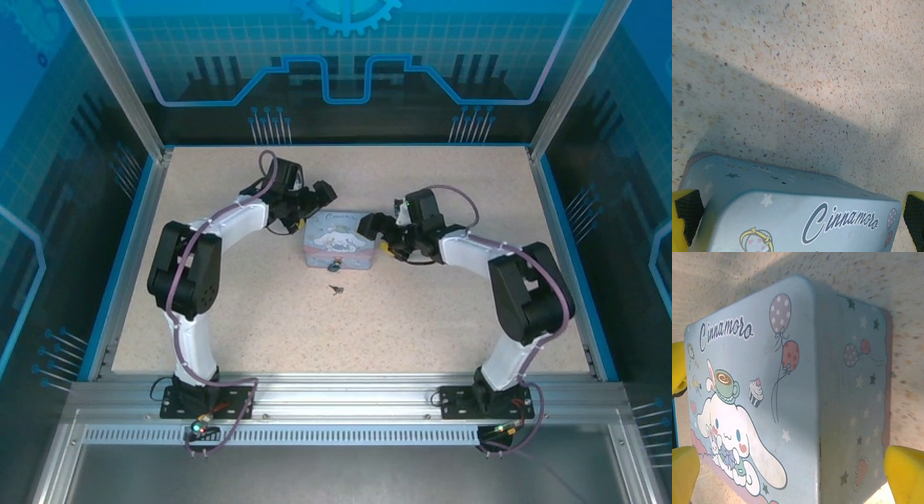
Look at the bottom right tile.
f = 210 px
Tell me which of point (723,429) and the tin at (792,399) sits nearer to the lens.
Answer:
tin at (792,399)
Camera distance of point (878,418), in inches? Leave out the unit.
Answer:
4.8
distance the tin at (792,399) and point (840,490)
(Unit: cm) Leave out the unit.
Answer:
4.7
